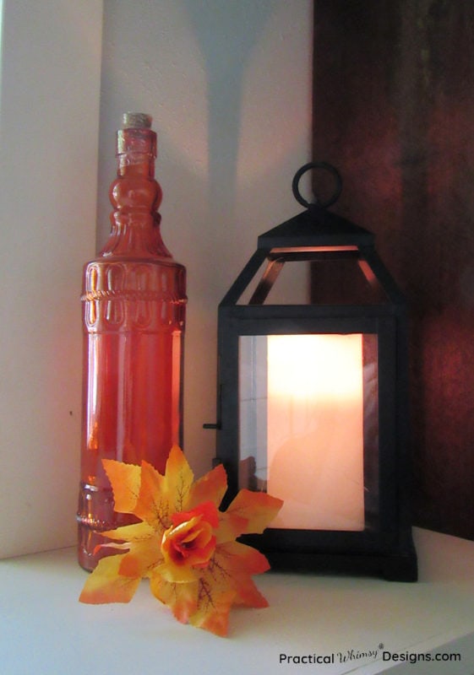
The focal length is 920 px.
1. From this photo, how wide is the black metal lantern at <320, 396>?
128 mm.
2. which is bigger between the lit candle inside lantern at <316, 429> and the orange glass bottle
The orange glass bottle.
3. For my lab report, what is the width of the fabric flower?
99 mm.
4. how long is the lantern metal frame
276 mm.
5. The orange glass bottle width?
68 mm.
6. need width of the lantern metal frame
128 mm.
